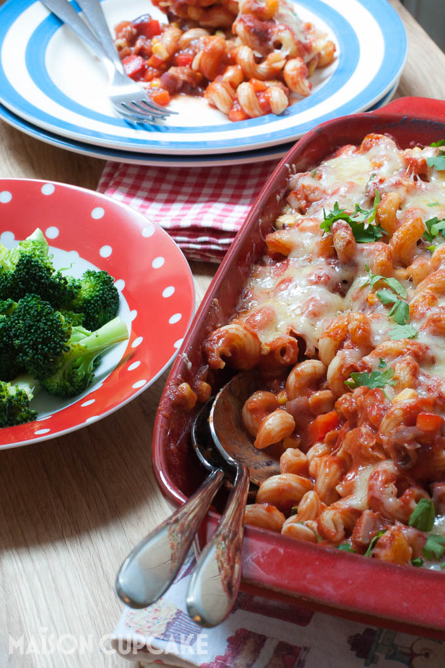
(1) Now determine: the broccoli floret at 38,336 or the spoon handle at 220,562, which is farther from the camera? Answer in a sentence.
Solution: The broccoli floret is further away.
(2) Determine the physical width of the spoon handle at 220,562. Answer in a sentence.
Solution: It measures about 2.2 centimetres.
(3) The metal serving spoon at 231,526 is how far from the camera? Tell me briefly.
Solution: Estimated at 57.4 centimetres.
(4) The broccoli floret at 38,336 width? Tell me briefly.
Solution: Maybe 4.4 centimetres.
